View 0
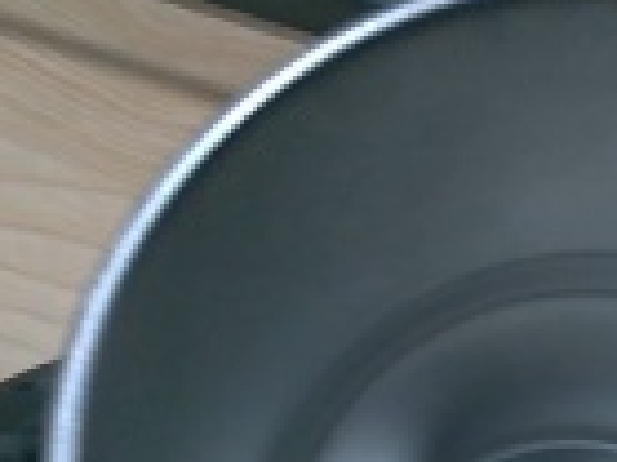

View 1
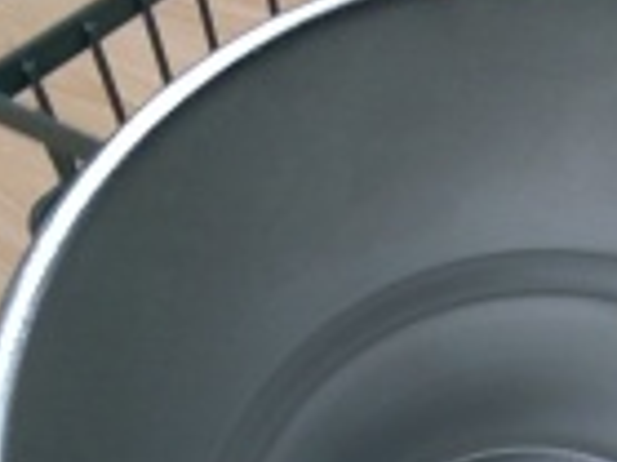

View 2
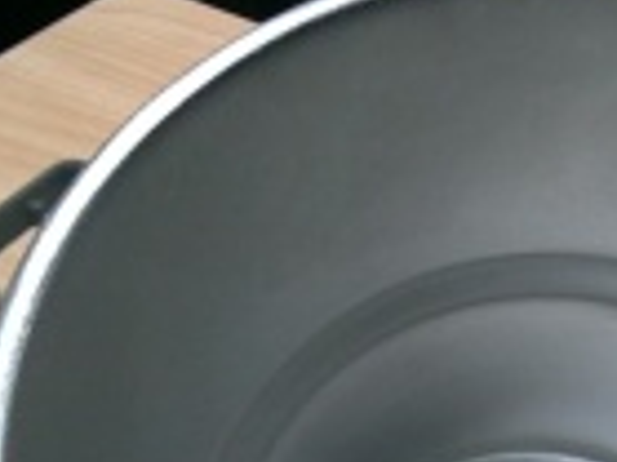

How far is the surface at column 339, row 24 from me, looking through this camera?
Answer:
3.0 in
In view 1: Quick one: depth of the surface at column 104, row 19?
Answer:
10.6 in
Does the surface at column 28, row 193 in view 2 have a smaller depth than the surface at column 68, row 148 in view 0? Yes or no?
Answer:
no
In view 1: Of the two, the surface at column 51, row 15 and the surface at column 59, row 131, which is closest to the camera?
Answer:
the surface at column 59, row 131
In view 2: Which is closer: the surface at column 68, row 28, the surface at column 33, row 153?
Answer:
the surface at column 33, row 153
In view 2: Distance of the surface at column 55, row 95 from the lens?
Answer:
18.2 in
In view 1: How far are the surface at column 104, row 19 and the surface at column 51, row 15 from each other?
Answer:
8.5 in
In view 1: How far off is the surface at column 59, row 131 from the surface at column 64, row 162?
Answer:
0.5 in
